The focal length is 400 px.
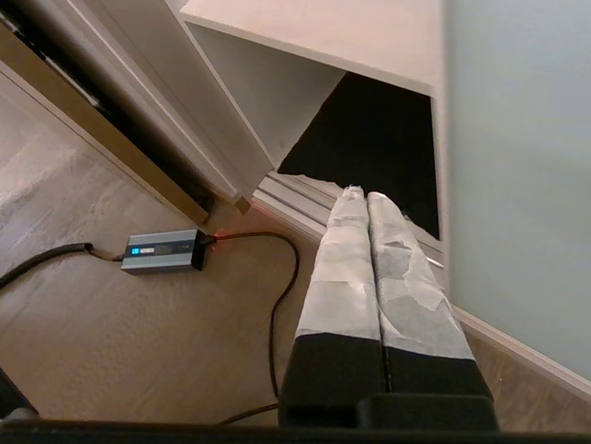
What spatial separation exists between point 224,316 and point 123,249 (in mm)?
433

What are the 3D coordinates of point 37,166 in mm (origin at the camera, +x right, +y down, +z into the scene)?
(-977, -212, 1577)

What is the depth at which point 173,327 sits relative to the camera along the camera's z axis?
41.74 inches

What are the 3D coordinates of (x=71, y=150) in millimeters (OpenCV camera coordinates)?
(-837, -268, 1552)

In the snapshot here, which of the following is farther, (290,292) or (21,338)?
(21,338)

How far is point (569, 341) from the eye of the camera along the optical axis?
0.548 m

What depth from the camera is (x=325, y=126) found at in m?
0.996

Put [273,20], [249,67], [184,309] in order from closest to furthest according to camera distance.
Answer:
[273,20] < [249,67] < [184,309]

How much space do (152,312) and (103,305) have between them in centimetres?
17.7

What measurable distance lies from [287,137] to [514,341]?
2.338 ft

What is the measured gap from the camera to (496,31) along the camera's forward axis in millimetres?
221

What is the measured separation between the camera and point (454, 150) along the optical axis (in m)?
0.342

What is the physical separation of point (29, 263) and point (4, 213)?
1.029 ft

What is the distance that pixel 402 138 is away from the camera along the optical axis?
0.902 metres

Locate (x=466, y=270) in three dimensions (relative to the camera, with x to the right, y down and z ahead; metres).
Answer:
(0.256, 0.072, 0.568)

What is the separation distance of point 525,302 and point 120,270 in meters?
1.080

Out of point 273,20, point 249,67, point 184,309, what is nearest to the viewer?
point 273,20

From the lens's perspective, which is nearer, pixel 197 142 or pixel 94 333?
pixel 197 142

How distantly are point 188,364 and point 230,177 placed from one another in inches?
18.60

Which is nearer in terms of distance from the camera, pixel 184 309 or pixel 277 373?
pixel 277 373

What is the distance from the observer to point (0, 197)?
1.558 m

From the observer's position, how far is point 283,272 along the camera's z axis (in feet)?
3.371

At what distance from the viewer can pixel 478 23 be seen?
224mm
